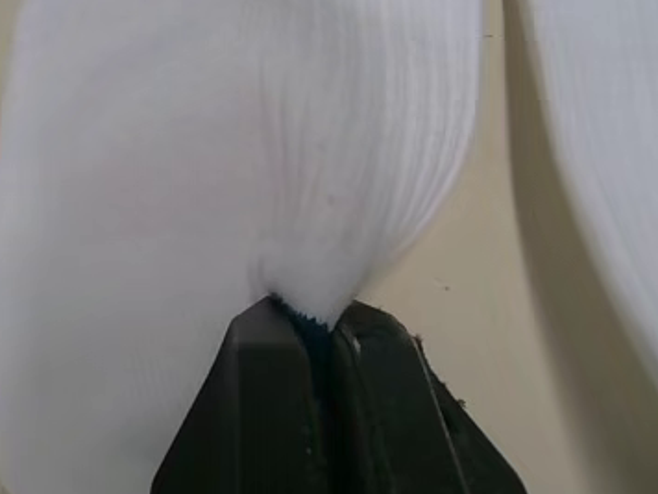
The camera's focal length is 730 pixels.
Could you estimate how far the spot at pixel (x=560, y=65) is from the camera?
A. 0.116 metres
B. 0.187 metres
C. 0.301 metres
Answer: A.
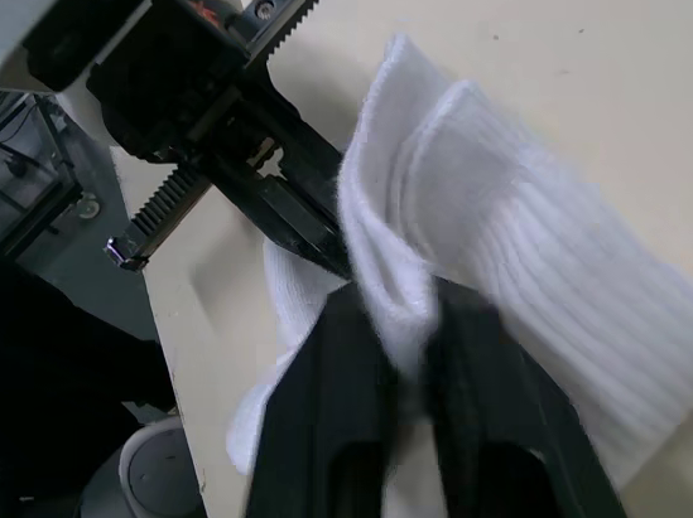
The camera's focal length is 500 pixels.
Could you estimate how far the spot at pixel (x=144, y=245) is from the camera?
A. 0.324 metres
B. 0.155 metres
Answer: B.
